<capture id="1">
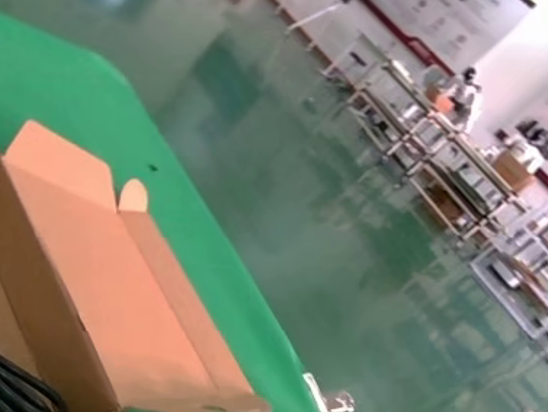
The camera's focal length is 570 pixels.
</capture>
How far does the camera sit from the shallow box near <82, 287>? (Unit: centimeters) 44
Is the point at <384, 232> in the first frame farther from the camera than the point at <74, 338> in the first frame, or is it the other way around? point at <384, 232> in the first frame
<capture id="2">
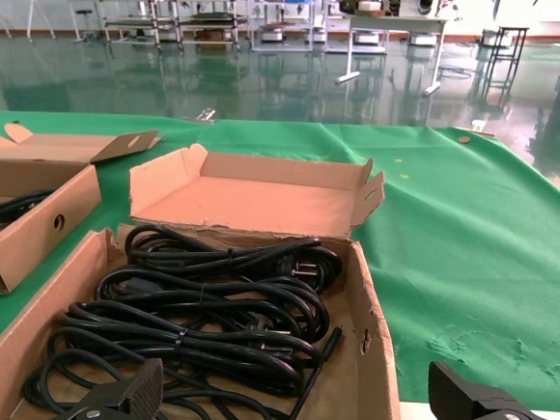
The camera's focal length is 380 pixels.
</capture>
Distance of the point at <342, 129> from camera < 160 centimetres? yep
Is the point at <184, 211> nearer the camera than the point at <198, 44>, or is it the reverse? point at <184, 211>
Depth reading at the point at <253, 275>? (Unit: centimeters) 32
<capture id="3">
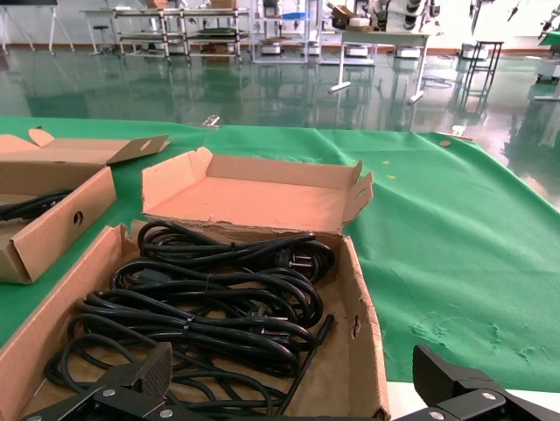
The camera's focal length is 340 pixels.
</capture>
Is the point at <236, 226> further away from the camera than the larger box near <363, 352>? yep
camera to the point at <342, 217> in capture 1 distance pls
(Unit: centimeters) 378
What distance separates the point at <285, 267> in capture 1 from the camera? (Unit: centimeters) 276
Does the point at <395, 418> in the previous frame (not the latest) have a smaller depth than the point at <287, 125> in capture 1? yep
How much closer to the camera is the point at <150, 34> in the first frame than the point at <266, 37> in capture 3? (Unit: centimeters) 83
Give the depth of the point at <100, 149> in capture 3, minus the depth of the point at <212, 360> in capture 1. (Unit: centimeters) 9
